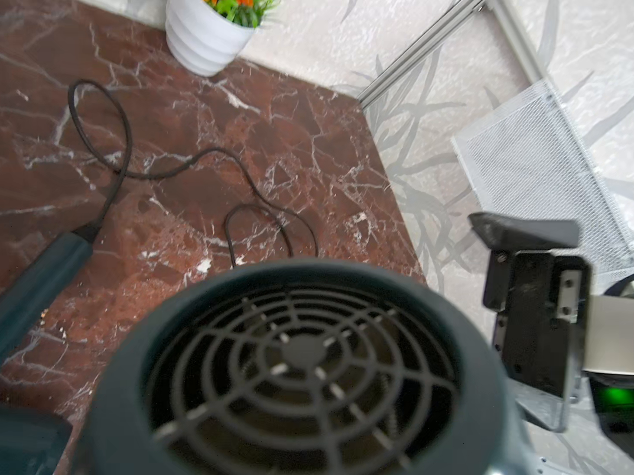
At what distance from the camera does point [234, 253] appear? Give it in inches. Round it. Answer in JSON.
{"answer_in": 16}
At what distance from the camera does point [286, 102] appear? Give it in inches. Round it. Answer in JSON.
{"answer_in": 24}
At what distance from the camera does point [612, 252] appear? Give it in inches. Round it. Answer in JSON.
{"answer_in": 21}
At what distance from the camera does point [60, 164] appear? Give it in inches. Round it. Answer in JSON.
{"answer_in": 12}
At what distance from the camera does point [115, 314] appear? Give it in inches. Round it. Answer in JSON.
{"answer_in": 12}
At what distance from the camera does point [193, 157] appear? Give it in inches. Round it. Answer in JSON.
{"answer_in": 16}
